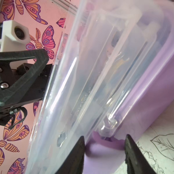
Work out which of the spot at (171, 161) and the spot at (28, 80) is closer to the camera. The spot at (171, 161)
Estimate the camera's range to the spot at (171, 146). Around 9.6 cm
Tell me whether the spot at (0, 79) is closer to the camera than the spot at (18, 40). Yes
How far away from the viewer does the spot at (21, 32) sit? Around 21.0 cm
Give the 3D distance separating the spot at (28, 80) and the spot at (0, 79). Around 3.3 cm
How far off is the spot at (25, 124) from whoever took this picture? Around 63.0 cm
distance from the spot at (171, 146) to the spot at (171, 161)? Around 1.4 cm
